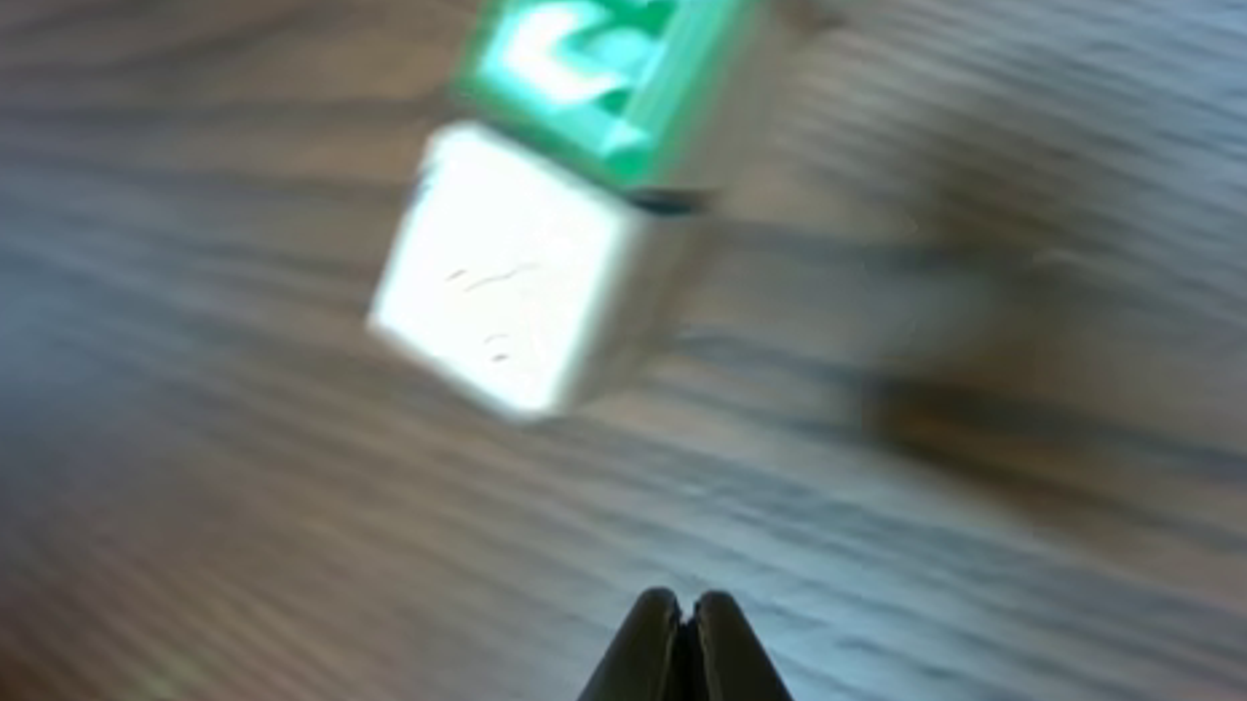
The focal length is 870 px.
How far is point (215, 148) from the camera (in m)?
0.170
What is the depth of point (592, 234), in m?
0.110
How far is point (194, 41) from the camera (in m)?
0.169
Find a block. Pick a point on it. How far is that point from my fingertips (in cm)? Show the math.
Where the fingertips would meet: at (680, 638), depth ≈ 9.5 cm
Block: at (533, 282), depth ≈ 11.3 cm
Forward = object depth - fingertip depth = 11.3 - 9.5 = 1.8 cm
Right of the fingertips ≈ -1.9 cm
Down from the fingertips ≈ -4.0 cm
Straight-line distance = √(forward² + right² + down²) = √(1.8² + (-1.9)² + (-4.0)²) = 4.8 cm
